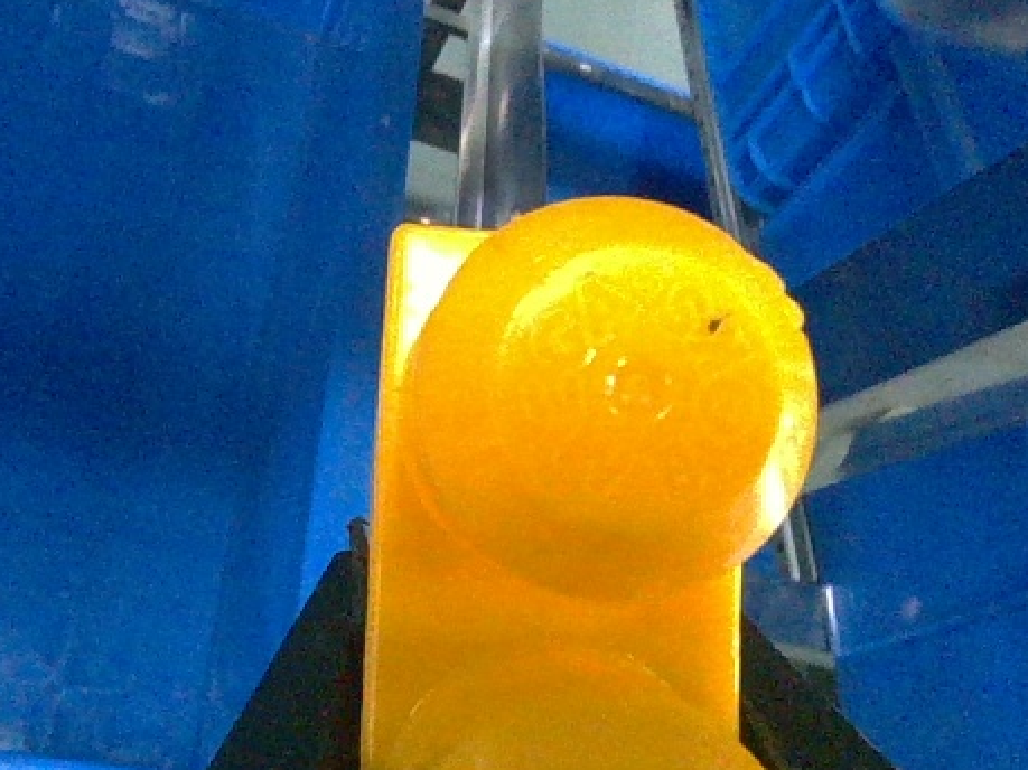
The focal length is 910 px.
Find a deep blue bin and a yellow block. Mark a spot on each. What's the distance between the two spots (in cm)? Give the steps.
Deep blue bin: pixel (25, 323), depth ≈ 40.3 cm
Yellow block: pixel (583, 502), depth ≈ 5.9 cm
Offset across the image ≈ 19.1 cm
Depth offset = 40.3 - 5.9 = 34.4 cm
Total distance = sqrt(offset across the image^2 + depth offset^2) = sqrt(19.1^2 + 34.4^2) = 39.3 cm
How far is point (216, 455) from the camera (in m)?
0.397
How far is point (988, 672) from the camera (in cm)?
38.3
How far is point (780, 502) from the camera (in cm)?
6.3
